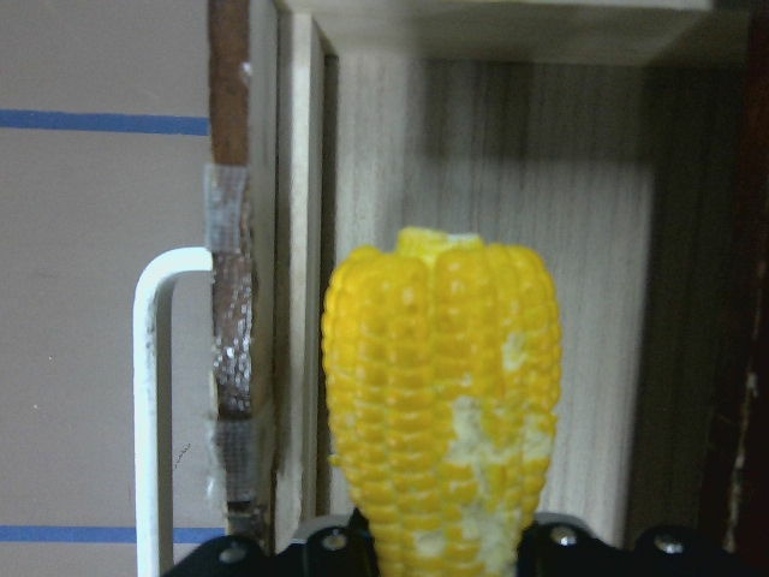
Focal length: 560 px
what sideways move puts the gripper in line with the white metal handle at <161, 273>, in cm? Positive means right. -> -8.1
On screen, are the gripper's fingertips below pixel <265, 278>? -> yes
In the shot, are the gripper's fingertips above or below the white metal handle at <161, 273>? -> below
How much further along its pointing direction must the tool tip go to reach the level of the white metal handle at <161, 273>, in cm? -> 1.4
